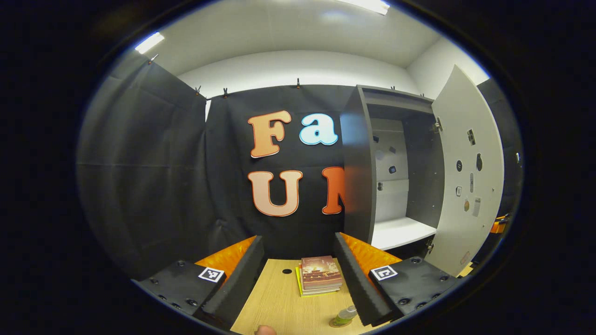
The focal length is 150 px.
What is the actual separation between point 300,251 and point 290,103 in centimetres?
112.3

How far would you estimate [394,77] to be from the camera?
110.7 cm

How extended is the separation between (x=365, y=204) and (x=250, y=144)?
754 mm

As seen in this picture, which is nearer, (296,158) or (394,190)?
(394,190)

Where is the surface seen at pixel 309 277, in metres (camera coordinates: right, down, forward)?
(0.052, 0.554, 0.494)

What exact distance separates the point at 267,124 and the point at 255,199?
1.775ft

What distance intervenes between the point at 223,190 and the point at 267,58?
1.266 m

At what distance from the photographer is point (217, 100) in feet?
2.853

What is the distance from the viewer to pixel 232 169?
0.892 m

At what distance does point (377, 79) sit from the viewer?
3.478 feet

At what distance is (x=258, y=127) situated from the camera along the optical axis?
90.0 centimetres

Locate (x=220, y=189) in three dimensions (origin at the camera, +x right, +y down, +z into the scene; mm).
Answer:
(-487, 150, 844)

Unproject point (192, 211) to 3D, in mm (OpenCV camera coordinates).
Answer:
(-571, 262, 623)

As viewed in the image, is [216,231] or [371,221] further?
[216,231]

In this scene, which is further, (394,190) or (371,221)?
(394,190)

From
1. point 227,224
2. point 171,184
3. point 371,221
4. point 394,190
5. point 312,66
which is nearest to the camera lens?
point 371,221

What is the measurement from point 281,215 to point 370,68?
68.68 inches

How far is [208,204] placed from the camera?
77.1 cm

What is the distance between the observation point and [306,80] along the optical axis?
0.962 metres

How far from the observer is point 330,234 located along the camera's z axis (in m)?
0.809

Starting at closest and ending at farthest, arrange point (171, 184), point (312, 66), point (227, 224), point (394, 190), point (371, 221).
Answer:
point (371, 221), point (171, 184), point (394, 190), point (227, 224), point (312, 66)

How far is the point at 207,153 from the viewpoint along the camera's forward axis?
0.834 m

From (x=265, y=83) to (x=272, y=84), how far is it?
5.2 centimetres
